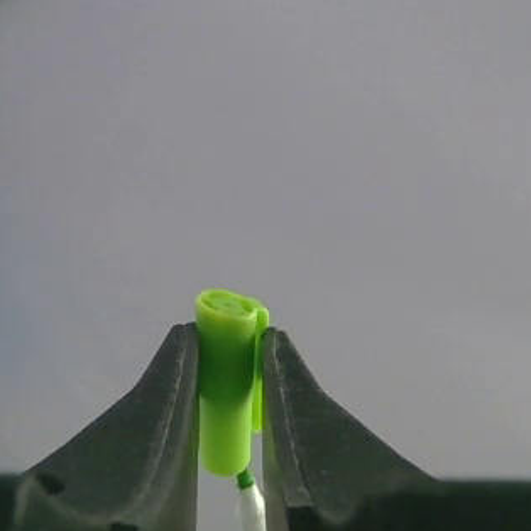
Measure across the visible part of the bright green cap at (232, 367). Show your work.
Actual span ≈ 3.8 cm
Edges: (232, 293), (232, 476)
Apparent span = 476 - 293 = 183 px
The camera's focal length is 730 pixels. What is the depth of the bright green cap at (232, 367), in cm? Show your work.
Depth = focal length * actual span / apparent span = 730 * 3.8 / 183 = 15.2 cm
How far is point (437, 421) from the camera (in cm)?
83.5
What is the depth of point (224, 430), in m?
0.148
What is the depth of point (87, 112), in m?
0.892
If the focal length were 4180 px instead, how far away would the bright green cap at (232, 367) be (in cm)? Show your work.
Depth = focal length * actual span / apparent span = 4180 * 3.8 / 183 = 86.8 cm
